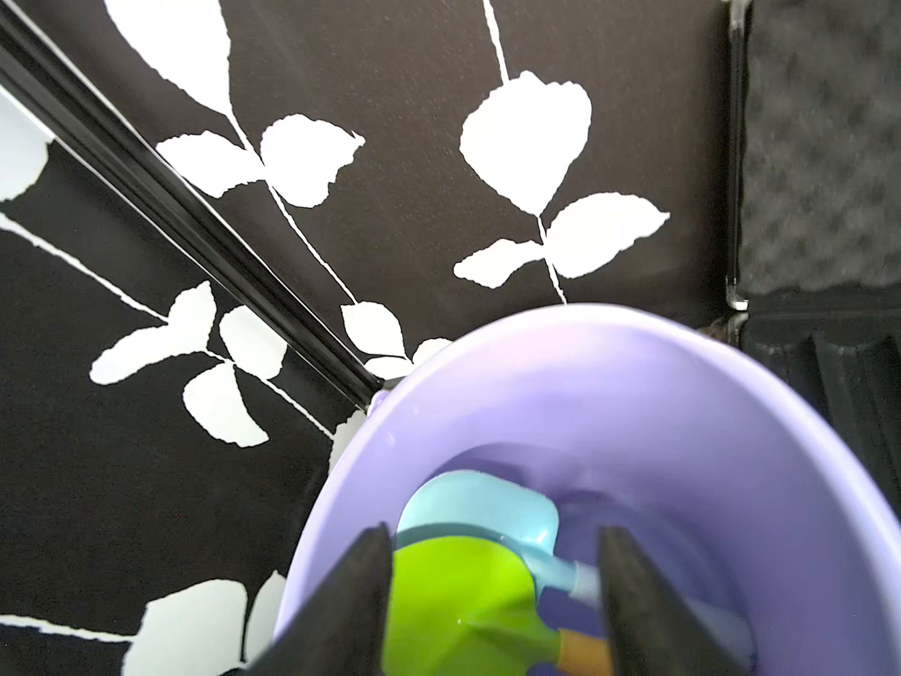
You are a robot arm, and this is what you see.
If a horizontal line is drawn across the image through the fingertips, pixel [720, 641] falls below it.
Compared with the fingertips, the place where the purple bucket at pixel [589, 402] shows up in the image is higher.
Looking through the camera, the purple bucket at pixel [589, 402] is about 21.6 centimeters away.
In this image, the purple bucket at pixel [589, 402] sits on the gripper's right.
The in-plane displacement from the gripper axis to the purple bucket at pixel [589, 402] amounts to 5.6 centimeters right and 4.5 centimeters down.
